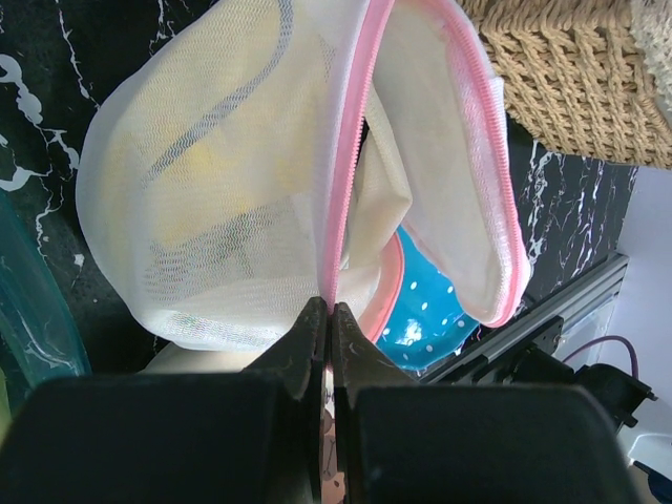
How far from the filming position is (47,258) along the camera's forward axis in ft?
0.68

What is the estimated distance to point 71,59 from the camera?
0.18 meters

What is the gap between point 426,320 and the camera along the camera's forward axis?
40.5cm

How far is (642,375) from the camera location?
76.7 centimetres

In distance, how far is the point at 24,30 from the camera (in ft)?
0.56

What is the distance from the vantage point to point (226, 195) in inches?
7.11

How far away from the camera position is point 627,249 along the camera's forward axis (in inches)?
27.69

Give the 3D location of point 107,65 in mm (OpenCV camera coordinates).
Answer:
(-109, -90, 192)

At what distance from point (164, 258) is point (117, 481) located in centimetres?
15.9

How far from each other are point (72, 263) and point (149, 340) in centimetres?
6.7

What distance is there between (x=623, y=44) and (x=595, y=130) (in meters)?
0.15

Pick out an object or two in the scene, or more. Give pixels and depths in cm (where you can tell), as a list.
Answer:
- laundry bag (230, 198)
- wicker basket (567, 75): 24.8 cm
- blue dotted plate (426, 311): 39.9 cm

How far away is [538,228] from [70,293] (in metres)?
0.47

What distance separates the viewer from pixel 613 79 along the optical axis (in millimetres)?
230

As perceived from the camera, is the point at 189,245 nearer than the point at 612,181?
Yes

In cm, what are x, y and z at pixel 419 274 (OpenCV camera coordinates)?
(7.4, 1.7, 37.1)

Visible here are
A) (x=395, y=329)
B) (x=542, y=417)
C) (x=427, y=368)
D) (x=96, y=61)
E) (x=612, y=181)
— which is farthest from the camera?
(x=612, y=181)

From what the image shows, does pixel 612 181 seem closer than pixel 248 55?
No
